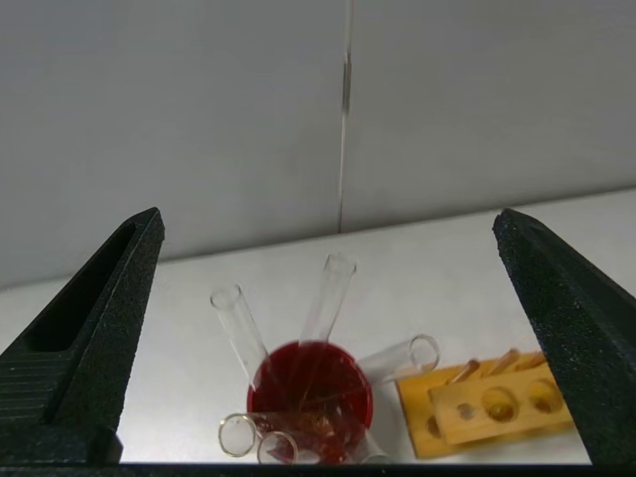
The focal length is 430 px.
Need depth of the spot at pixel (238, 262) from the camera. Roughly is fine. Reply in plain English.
I'd estimate 45 centimeters.

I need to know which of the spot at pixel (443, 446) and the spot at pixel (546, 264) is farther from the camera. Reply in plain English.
The spot at pixel (443, 446) is farther.

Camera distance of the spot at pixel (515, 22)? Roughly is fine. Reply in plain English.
Roughly 30 centimeters from the viewpoint.

